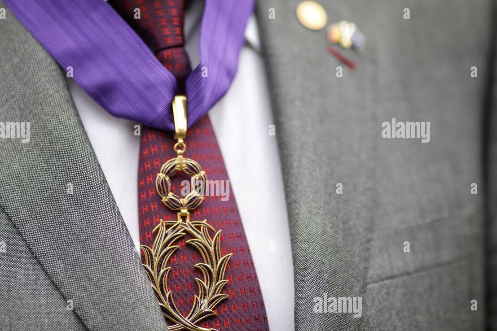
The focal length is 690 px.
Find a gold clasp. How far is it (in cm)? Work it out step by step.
Location: (180, 123)
Edge pixels: (179, 95), (180, 155)
Size in pixels = √((180 − 179)² + (155 − 95)²) = 60 px
True size ≈ 3.6 cm
Depth = focal length × true size ÷ size in pixels = 690 × 3.6 ÷ 60 = 41.4 cm
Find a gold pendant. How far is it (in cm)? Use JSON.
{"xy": [179, 232], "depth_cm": 38.9}
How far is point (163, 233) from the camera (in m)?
0.388
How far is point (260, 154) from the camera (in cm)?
42.9
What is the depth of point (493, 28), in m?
0.527
